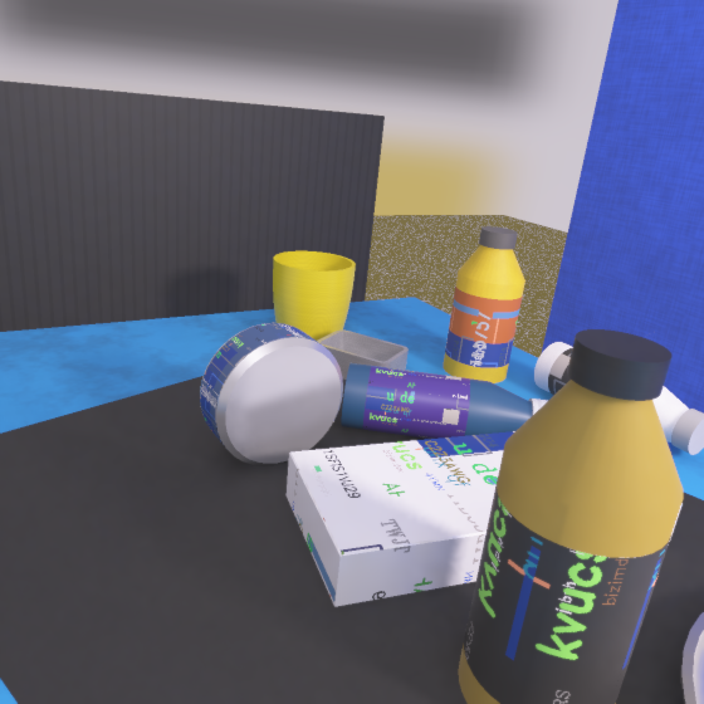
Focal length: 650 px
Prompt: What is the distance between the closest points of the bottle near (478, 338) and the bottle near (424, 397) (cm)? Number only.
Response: 8.6

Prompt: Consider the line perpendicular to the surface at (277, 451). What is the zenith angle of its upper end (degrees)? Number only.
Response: 90

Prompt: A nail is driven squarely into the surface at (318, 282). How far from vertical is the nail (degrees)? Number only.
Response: 89

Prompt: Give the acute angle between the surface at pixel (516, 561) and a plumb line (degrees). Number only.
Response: 0

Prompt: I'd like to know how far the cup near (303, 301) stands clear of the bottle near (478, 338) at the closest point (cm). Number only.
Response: 9.5

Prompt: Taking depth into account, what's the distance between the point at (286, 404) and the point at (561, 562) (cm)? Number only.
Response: 21.1

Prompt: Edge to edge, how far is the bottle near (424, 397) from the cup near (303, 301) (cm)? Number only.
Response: 12.1

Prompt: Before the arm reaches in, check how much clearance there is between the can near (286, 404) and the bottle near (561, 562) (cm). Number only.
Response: 16.1

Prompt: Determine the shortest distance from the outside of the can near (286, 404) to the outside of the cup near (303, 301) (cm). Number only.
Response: 15.4

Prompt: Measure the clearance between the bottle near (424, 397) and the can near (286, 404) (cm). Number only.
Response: 1.3

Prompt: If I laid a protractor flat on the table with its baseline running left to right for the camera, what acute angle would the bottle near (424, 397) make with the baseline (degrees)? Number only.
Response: 7

